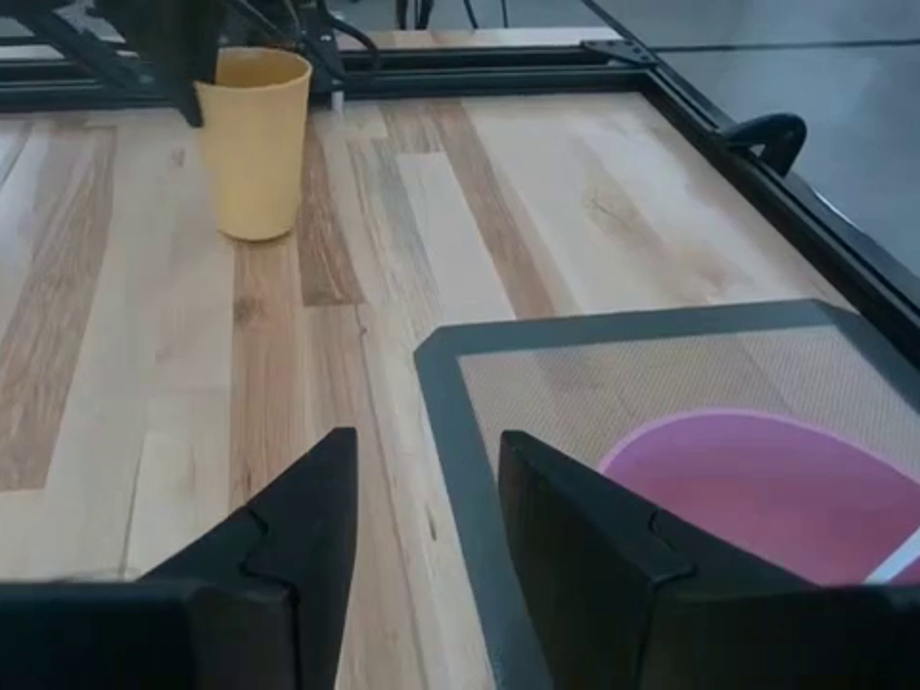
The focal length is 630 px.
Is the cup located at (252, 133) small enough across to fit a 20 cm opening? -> Yes
